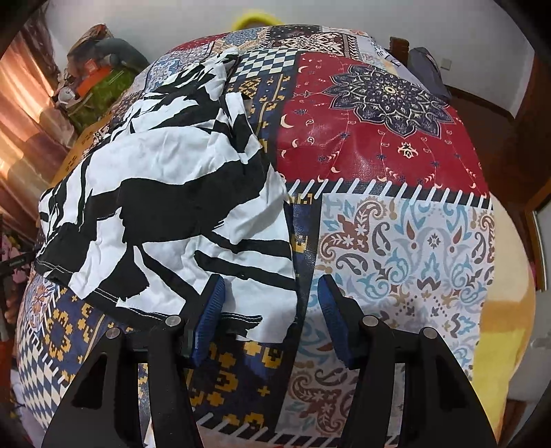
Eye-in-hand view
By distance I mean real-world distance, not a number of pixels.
[INFO] point-to-point distance pixel 421,175–pixel 336,169: 5.7 cm.
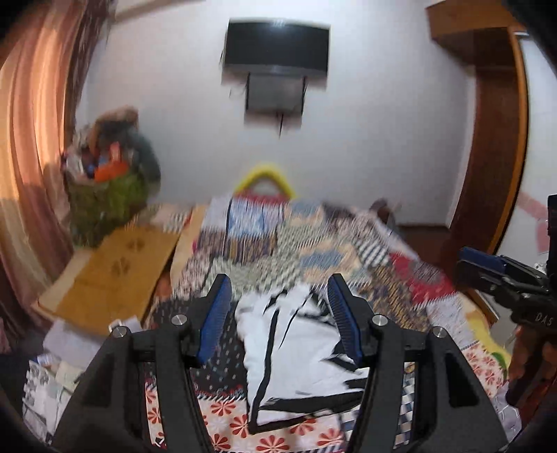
[INFO] point-to-point distance pixel 272,130–pixel 137,122: 110.1 cm.
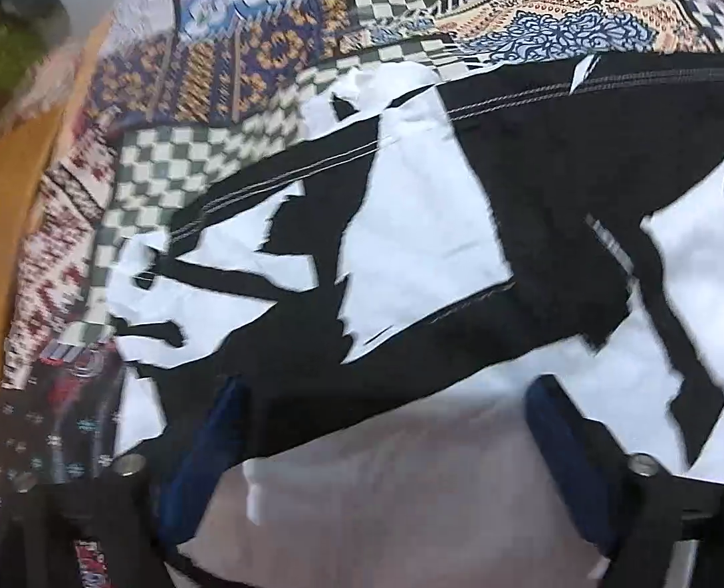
[INFO] point-to-point distance pixel 402,262–pixel 599,221: 6.4 cm.
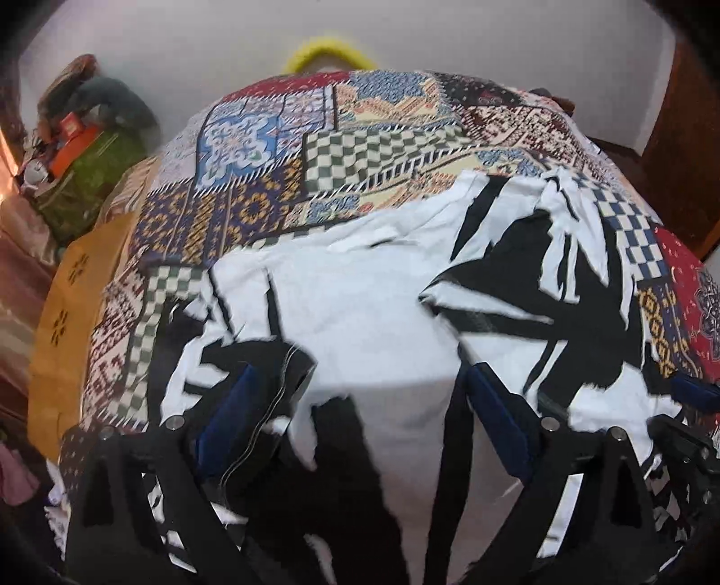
[INFO] point-to-point distance pixel 416,302–pixel 178,284: 26.9 cm.
